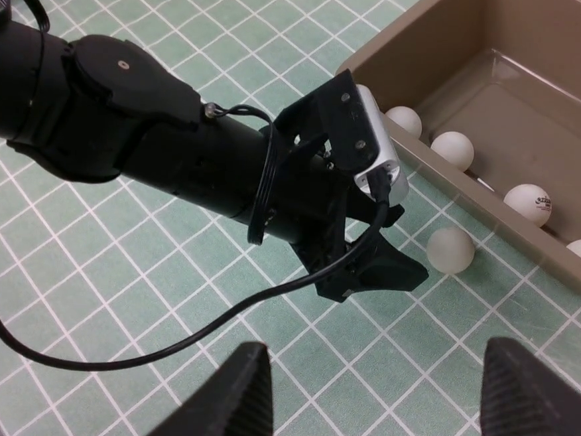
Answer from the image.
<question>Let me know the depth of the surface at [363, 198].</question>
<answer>15.9 in.</answer>
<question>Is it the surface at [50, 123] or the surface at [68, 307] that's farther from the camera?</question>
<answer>The surface at [68, 307].</answer>
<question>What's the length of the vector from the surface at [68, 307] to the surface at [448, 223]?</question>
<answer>13.8 in.</answer>
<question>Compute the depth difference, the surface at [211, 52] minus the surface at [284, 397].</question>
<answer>9.1 in.</answer>
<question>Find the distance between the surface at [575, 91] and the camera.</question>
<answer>22.4 in.</answer>
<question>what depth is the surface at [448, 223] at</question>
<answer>21.0 in.</answer>
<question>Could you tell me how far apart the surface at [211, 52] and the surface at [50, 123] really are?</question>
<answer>17.1 in.</answer>
